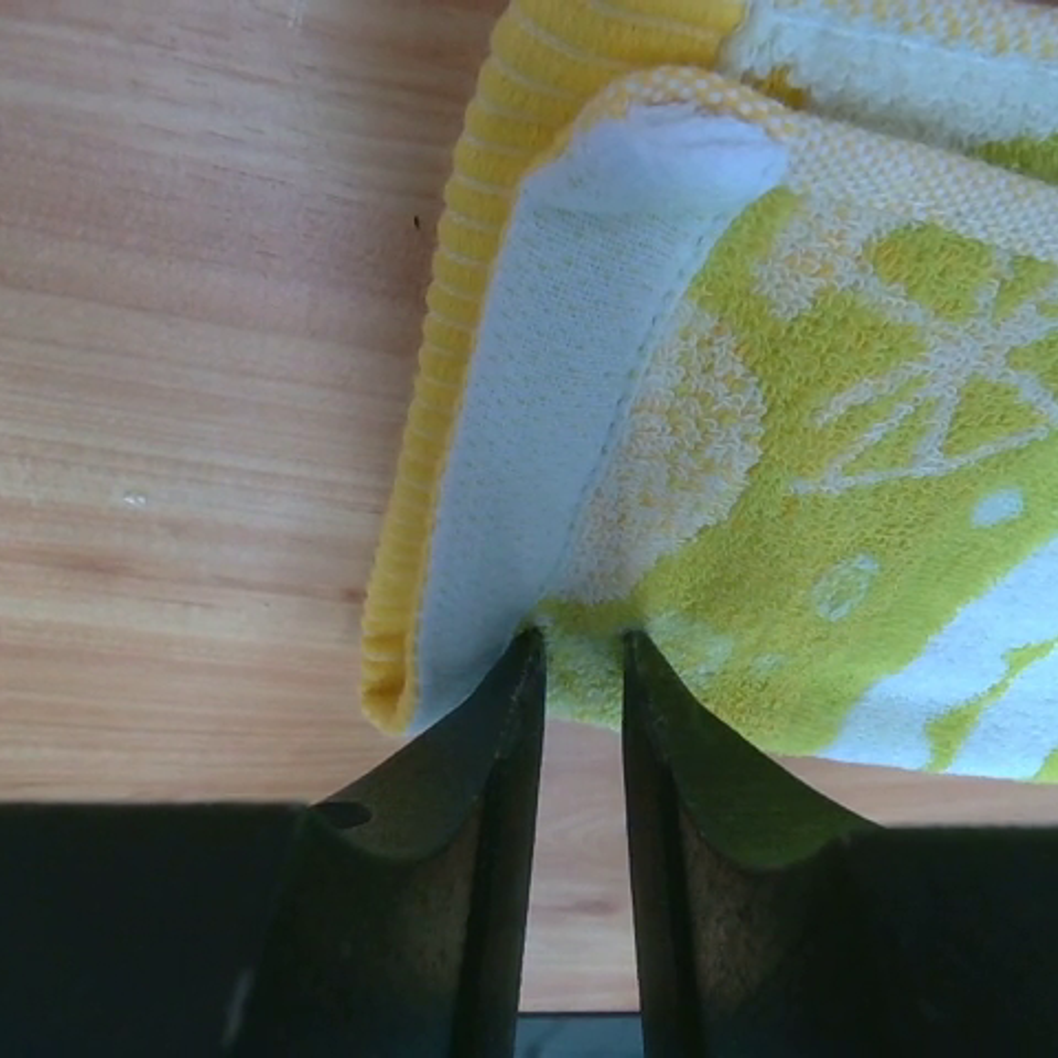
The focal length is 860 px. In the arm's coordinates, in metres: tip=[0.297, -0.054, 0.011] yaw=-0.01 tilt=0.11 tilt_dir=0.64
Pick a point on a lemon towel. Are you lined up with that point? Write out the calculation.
Lemon towel: at (845, 375)
Where the gripper would land: (581, 653)
Error right in the picture ~ 0.033 m
Error up in the picture ~ 0.057 m
Picture right, in the arm's axes = (cos(yaw), sin(yaw)) = (cos(-0.01), sin(-0.01)) = (1.000, -0.010)
Picture up, in the arm's axes = (-sin(yaw), cos(yaw)) = (0.010, 1.000)
Move = error right * picture right + error up * picture up = 0.033 * (1.000, -0.010) + 0.057 * (0.010, 1.000) = (0.034, 0.057) m
Target = tip + move = (0.297, -0.054) + (0.034, 0.057) = (0.331, 0.003) m
Distance to move = sqrt(0.034**2 + 0.057**2) = 0.066 m
Lined up (within 0.02 m)? 0.066 >= 0.02, so no
